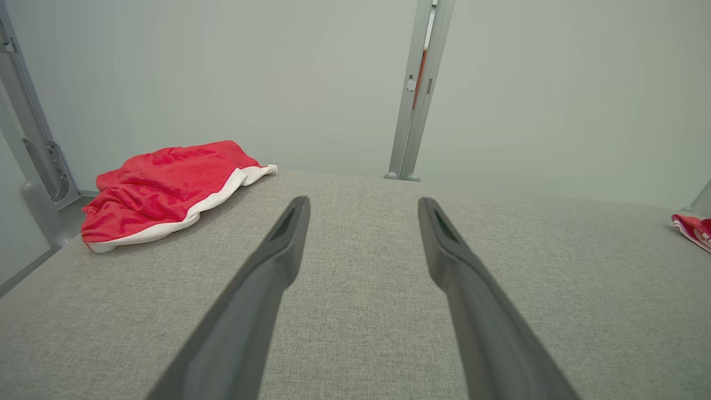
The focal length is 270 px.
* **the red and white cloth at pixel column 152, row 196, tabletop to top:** 3.1 cm
